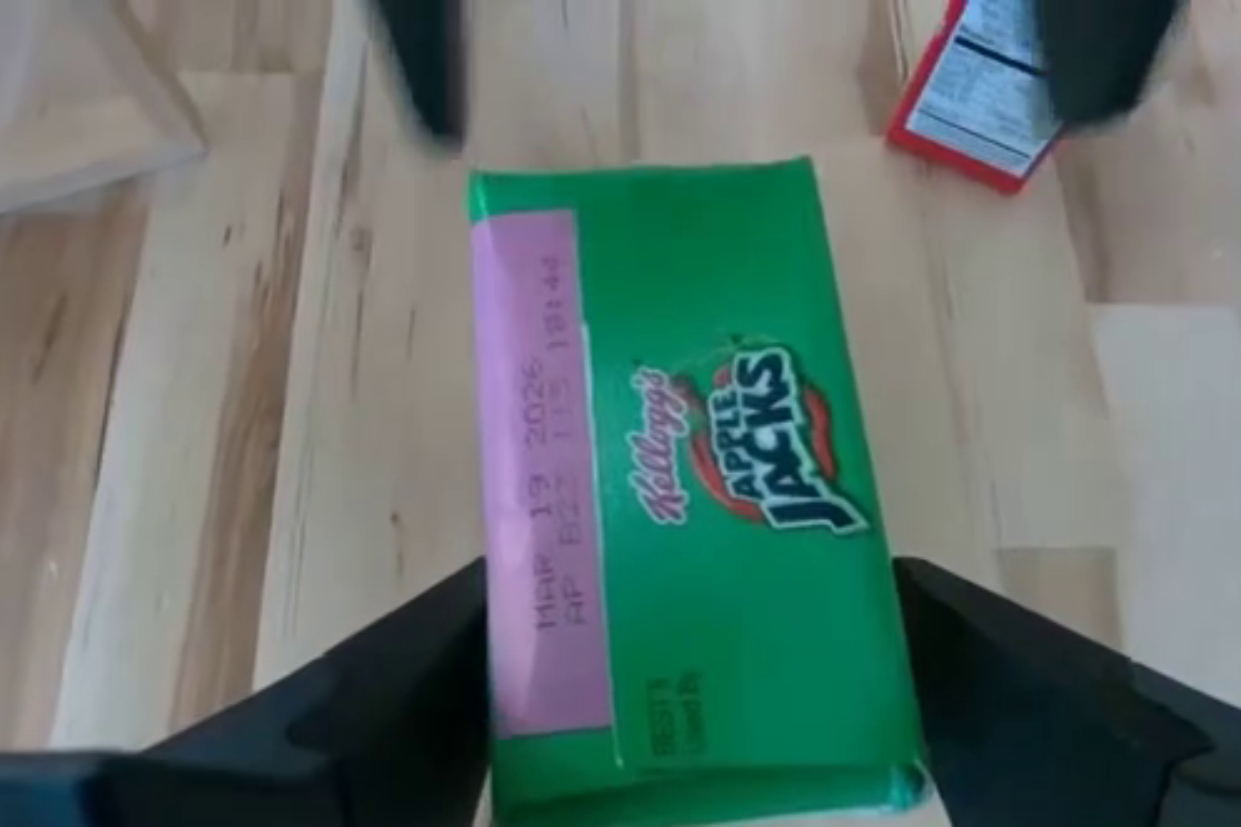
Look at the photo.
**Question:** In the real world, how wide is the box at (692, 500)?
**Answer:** About 0.040 m

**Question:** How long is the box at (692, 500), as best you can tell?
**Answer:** About 0.069 m

